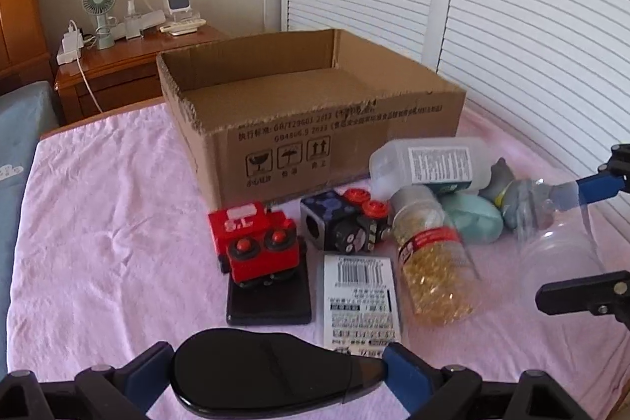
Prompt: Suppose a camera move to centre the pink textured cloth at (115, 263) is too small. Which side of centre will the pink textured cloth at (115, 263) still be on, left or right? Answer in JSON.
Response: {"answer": "left"}

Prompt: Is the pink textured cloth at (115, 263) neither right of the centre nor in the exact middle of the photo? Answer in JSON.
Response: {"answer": "yes"}

